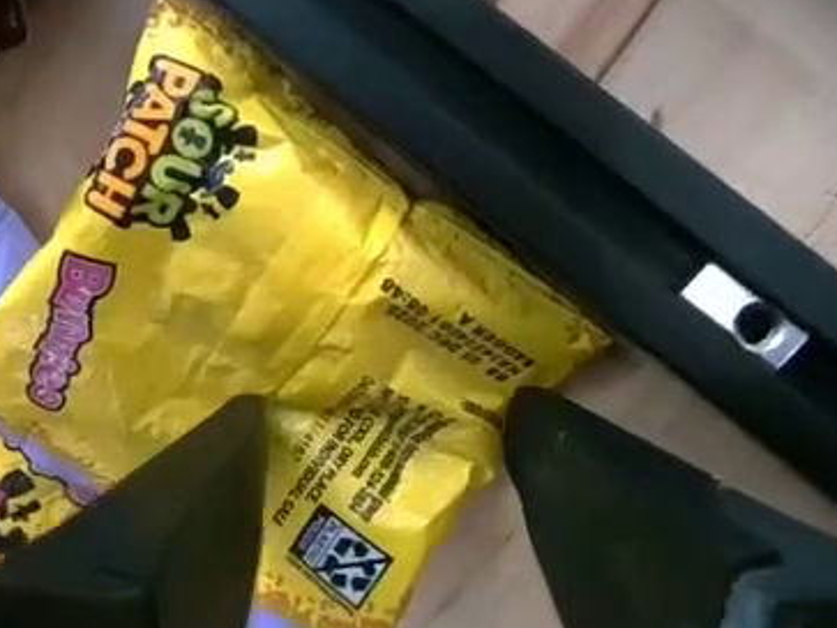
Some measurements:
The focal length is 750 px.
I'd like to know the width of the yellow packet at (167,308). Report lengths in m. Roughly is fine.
0.04 meters

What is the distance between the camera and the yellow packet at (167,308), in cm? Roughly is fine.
10 centimeters

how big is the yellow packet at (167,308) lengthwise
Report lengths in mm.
61 millimeters

